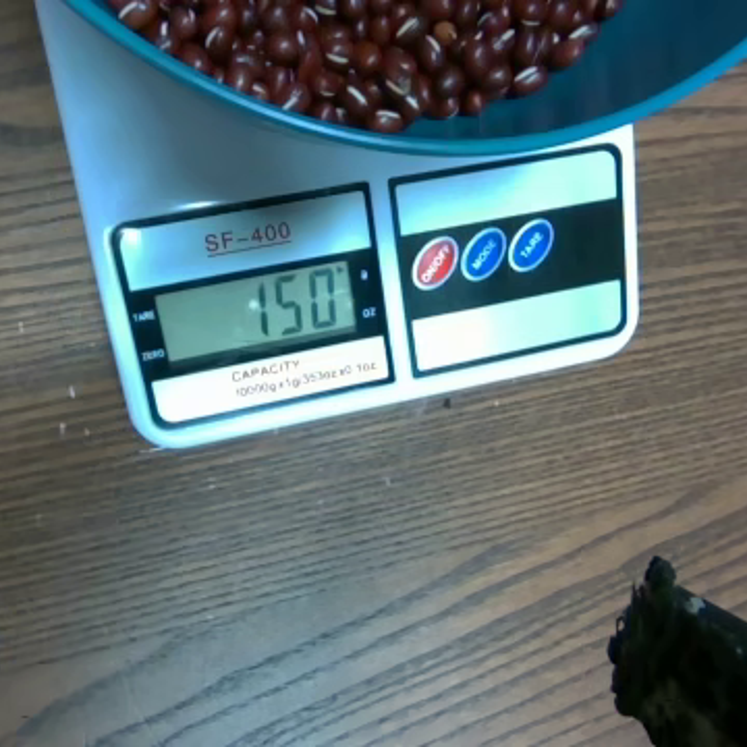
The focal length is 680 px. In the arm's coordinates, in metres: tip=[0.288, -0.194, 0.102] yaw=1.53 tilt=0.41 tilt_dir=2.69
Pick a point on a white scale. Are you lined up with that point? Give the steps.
White scale: at (337, 279)
Where the gripper would land: (253, 455)
Offset right in the image ≈ 0.021 m
Offset up in the image ≈ 0.052 m
Image right, in the arm's axes = (cos(yaw), sin(yaw)) = (cos(1.53), sin(1.53)) = (0.041, 0.999)
Image up, in the arm's axes = (-sin(yaw), cos(yaw)) = (-0.999, 0.041)
Move = offset right * image right + offset up * image up = 0.021 * (0.041, 0.999) + 0.052 * (-0.999, 0.041) = (-0.051, 0.023) m
New position = tip + move = (0.288, -0.194) + (-0.051, 0.023) = (0.237, -0.171) m
Length of the move = sqrt((-0.051)^2 + 0.023^2) = 0.056 m
Lined up (within 0.02 m)? 0.056 >= 0.02, so no
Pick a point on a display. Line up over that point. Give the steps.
Display: at (277, 308)
Where the gripper would land: (253, 455)
Offset right in the image ≈ 0.004 m
Offset up in the image ≈ 0.044 m
Image right, in the arm's axes = (cos(yaw), sin(yaw)) = (cos(1.53), sin(1.53)) = (0.041, 0.999)
Image up, in the arm's axes = (-sin(yaw), cos(yaw)) = (-0.999, 0.041)
Move = offset right * image right + offset up * image up = 0.004 * (0.041, 0.999) + 0.044 * (-0.999, 0.041) = (-0.044, 0.006) m
New position = tip + move = (0.288, -0.194) + (-0.044, 0.006) = (0.244, -0.188) m
Length of the move = sqrt((-0.044)^2 + 0.006^2) = 0.044 m
Lined up before the move (within 0.02 m)? 0.044 >= 0.02, so no
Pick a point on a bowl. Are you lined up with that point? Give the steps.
Bowl: at (673, 42)
Where the gripper would land: (253, 455)
Offset right in the image ≈ 0.066 m
Offset up in the image ≈ 0.091 m
Image right, in the arm's axes = (cos(yaw), sin(yaw)) = (cos(1.53), sin(1.53)) = (0.041, 0.999)
Image up, in the arm's axes = (-sin(yaw), cos(yaw)) = (-0.999, 0.041)
Move = offset right * image right + offset up * image up = 0.066 * (0.041, 0.999) + 0.091 * (-0.999, 0.041) = (-0.088, 0.070) m
New position = tip + move = (0.288, -0.194) + (-0.088, 0.070) = (0.200, -0.124) m
Length of the move = sqrt((-0.088)^2 + 0.070^2) = 0.112 m
Lined up (within 0.02 m)? 0.112 >= 0.02, so no
